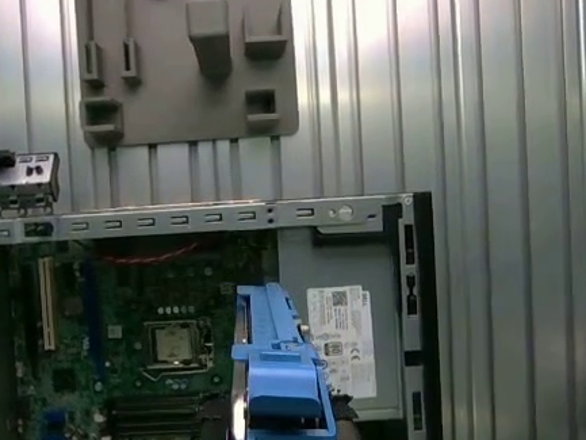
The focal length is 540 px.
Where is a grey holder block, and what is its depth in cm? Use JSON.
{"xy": [209, 31], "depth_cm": 37.3}
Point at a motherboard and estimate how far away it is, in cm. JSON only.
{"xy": [123, 320], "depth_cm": 50.7}
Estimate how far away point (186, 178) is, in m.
0.521
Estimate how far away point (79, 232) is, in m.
0.352
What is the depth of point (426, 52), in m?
0.514
